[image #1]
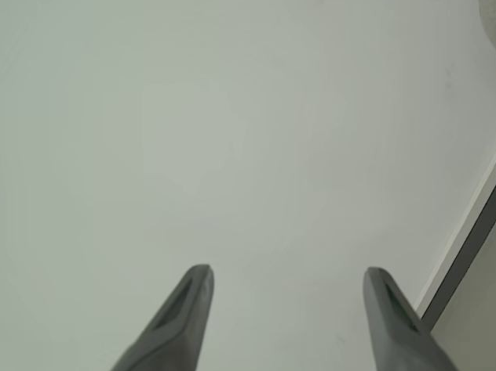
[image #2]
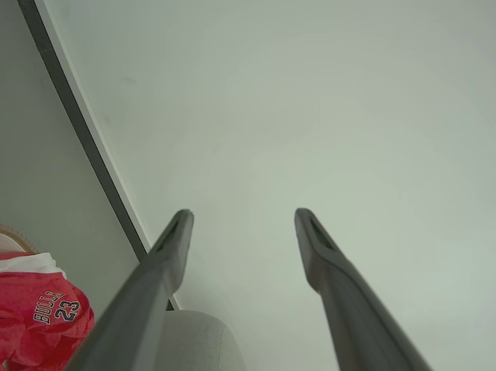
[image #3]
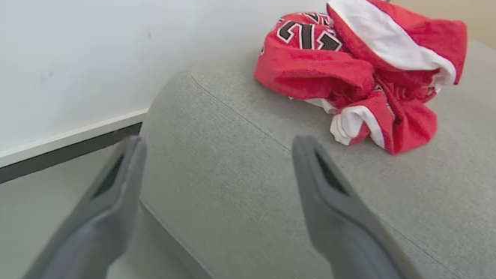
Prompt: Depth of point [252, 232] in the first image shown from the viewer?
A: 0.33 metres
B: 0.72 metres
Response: B

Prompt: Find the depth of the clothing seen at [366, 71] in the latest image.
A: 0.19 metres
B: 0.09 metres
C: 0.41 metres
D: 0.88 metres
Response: C

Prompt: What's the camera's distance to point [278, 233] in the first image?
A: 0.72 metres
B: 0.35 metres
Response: A

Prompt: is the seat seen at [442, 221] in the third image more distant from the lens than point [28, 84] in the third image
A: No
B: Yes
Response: A

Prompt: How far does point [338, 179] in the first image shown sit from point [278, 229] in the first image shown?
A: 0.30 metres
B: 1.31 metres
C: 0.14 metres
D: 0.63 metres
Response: C

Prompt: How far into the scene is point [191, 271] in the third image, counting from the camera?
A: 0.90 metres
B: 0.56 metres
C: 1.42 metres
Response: B

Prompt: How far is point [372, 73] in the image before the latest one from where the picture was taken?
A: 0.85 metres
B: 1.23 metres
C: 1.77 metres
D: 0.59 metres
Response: D

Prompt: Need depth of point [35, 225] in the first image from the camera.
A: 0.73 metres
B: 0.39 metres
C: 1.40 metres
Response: A

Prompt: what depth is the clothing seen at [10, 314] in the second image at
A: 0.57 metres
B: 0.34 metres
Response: B

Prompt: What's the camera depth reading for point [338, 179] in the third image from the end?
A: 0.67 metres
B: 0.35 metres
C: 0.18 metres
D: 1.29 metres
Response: A

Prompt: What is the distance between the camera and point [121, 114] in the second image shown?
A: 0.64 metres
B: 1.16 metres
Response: A

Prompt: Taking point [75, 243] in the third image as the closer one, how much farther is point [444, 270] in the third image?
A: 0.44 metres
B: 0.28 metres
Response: B

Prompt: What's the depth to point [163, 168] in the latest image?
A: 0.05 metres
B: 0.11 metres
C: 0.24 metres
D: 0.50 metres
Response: D

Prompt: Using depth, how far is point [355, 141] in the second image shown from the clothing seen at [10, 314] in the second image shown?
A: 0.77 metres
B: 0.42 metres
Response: A

